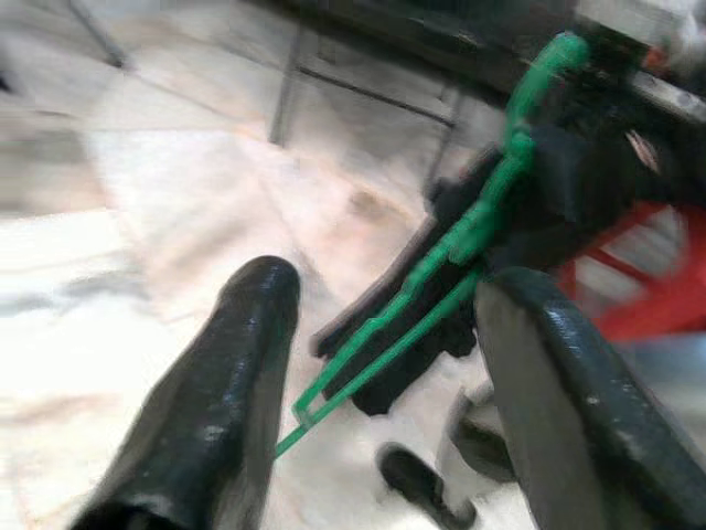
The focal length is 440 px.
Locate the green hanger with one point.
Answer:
(463, 237)

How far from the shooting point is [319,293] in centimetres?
90.0

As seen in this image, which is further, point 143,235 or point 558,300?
point 143,235

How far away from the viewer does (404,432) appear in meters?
0.79

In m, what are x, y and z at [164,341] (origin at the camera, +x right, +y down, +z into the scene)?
(-0.330, 0.125, 0.779)

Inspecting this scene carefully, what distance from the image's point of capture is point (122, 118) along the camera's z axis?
1.00 metres

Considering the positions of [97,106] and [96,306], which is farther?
[97,106]

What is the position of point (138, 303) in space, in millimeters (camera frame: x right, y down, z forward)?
(-389, 58, 804)

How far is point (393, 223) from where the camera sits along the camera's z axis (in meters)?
1.04

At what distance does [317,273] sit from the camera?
922 mm

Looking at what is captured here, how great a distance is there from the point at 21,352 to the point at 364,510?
61.3 cm

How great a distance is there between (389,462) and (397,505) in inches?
2.67

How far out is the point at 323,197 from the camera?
1023 mm

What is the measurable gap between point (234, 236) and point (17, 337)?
1.329ft

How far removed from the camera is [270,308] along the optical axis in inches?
3.18

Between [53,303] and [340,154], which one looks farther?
[340,154]

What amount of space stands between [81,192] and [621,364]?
102.5cm

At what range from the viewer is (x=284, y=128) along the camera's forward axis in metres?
1.10
